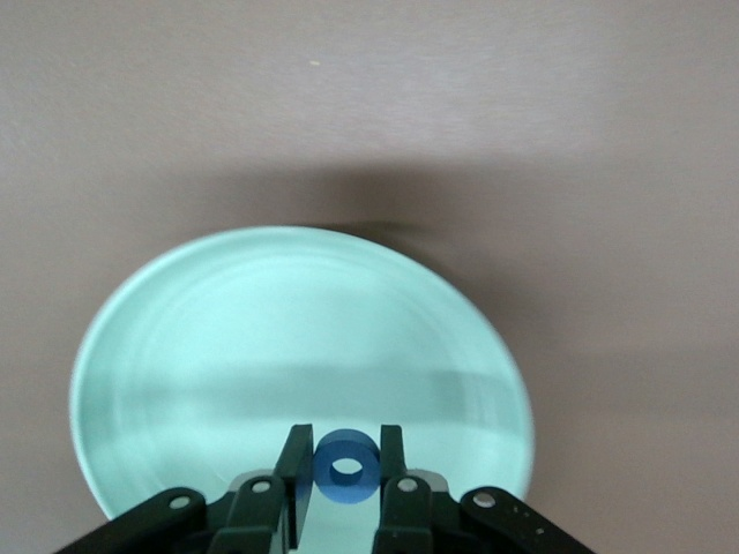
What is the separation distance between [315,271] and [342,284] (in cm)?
1.2

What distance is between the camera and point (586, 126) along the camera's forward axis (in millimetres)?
175

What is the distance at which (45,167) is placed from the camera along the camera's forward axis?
18.9 centimetres

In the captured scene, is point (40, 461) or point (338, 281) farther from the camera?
point (40, 461)

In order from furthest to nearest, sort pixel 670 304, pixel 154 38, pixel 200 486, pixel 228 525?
pixel 200 486
pixel 670 304
pixel 154 38
pixel 228 525

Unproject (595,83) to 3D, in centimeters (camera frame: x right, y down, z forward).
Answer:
(8.5, -7.6, 17.0)

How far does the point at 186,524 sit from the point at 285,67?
0.157m

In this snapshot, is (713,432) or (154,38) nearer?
(154,38)

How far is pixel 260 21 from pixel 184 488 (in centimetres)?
16.2

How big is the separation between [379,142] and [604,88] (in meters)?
0.089

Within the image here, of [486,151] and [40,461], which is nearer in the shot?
[486,151]

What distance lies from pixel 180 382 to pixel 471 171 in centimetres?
15.9

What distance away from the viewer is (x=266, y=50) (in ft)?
0.564

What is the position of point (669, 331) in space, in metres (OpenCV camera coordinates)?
(0.131, 0.022, 0.197)

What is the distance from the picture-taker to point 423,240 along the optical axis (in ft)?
0.625

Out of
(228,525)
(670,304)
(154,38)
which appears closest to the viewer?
(228,525)

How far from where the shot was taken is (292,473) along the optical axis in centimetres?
12.7

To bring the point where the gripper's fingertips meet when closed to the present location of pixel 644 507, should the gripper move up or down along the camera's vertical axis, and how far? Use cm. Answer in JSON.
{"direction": "down", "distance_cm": 5.1}

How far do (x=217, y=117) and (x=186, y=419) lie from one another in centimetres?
13.8

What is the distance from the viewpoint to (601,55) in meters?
0.167

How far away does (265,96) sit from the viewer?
177mm

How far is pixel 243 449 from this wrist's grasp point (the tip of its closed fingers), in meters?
0.076

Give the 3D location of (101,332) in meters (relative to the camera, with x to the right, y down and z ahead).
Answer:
(-0.111, 0.021, 0.181)

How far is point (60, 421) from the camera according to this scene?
22.5 centimetres

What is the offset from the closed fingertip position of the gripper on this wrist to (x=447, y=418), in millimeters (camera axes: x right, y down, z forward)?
(44, 0, 40)

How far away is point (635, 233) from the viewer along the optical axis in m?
0.185

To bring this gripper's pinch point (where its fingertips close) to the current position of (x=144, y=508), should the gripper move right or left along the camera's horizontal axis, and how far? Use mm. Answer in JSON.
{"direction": "left", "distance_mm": 44}
